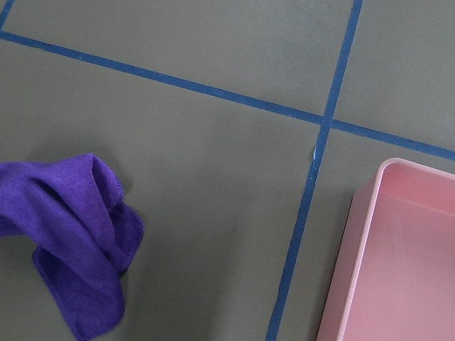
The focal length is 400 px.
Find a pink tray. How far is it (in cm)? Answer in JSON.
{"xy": [417, 283], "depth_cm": 39.1}
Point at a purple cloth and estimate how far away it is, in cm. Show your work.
Pixel: (63, 203)
Opposite edges: (4, 163), (119, 281)
Size in pixels = √((119 − 4)² + (281 − 163)²) = 165 px
Real size ≈ 15.3 cm
Depth = focal length × real size / size in pixels = 400 × 15.3 / 165 = 37.1 cm
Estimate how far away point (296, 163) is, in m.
0.428
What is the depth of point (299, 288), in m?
0.399
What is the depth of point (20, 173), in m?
0.332
